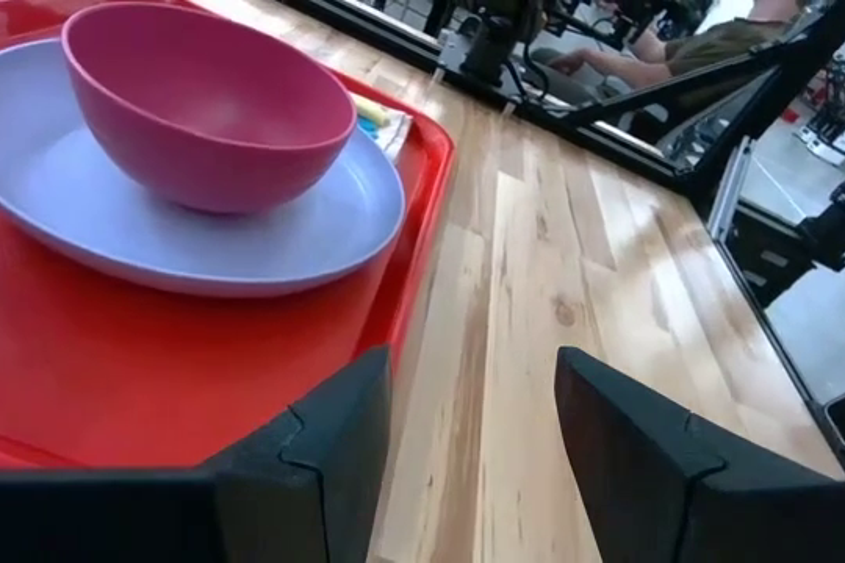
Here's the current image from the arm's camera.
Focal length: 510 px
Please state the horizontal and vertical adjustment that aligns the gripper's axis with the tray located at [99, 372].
155 millimeters left and 54 millimeters down

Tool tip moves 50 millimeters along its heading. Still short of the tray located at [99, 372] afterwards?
yes

